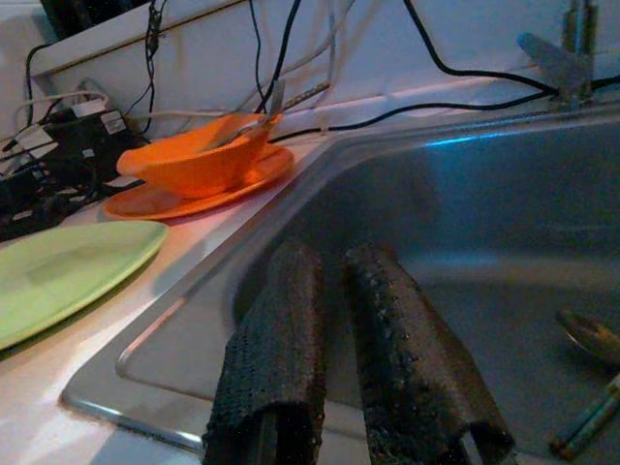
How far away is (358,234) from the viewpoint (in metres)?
0.416

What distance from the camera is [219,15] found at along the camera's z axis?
0.528m

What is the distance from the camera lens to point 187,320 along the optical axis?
0.224m

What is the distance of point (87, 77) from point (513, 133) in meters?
0.726

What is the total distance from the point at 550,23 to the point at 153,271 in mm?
448

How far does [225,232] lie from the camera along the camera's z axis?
337 mm

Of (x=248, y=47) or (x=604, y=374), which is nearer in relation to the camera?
(x=604, y=374)

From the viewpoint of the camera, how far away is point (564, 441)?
0.918ft

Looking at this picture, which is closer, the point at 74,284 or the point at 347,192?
the point at 74,284

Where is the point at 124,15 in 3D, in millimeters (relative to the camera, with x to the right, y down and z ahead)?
(-283, -328, 589)

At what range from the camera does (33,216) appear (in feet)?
1.624

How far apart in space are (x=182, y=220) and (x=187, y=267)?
0.112 meters

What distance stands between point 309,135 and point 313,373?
20.48 inches

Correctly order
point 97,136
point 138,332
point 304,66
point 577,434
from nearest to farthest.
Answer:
point 138,332, point 577,434, point 304,66, point 97,136

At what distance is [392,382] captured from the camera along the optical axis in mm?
62

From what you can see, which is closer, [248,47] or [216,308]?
[216,308]

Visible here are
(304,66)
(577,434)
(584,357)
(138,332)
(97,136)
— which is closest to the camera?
(138,332)

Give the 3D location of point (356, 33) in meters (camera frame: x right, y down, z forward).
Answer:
(0.059, -0.239, 0.469)

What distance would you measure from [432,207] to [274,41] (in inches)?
11.88

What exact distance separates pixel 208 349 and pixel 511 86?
42.2cm

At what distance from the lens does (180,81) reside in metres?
0.613

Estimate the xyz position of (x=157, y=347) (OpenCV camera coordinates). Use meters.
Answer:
(-0.081, 0.064, 0.207)

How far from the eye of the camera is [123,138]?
66.7 cm
